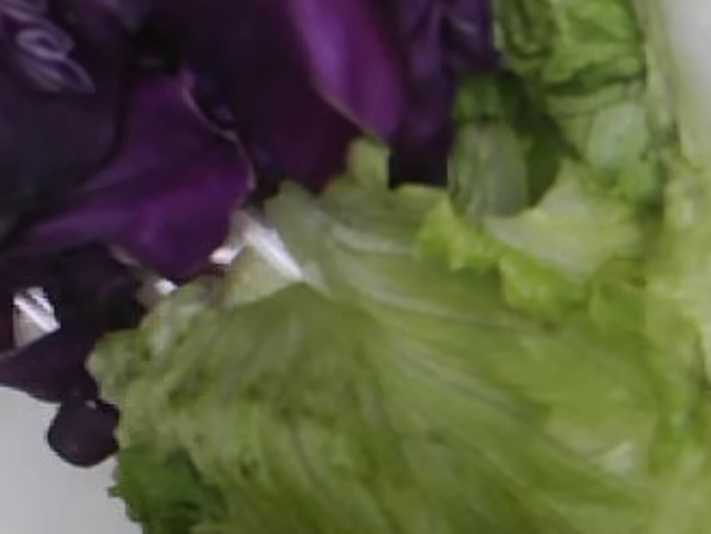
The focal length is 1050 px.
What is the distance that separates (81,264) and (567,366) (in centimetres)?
7.3

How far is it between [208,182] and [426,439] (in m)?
0.048

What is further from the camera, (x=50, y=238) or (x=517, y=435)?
(x=50, y=238)

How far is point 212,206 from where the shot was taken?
0.150 m

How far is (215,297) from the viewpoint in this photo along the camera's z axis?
16.1 centimetres

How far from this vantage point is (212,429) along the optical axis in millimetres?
143

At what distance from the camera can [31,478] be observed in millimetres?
178

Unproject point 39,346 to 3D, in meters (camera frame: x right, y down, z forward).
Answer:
(-0.047, 0.012, 0.158)

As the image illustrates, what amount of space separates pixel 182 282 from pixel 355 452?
0.136ft

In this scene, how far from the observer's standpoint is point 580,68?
0.461ft

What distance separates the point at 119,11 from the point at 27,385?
5.7 centimetres

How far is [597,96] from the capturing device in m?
0.140

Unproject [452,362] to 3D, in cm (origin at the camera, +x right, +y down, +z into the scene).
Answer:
(1.3, 1.3, 13.8)

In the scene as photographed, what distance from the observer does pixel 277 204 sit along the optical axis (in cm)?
15.6

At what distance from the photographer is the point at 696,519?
0.126 metres

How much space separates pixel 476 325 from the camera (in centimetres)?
14.0

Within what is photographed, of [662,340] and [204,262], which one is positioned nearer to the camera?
[662,340]

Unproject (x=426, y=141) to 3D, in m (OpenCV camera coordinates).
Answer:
(0.010, -0.017, 0.147)

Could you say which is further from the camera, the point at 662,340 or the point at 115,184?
the point at 115,184

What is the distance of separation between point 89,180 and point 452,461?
0.066 metres
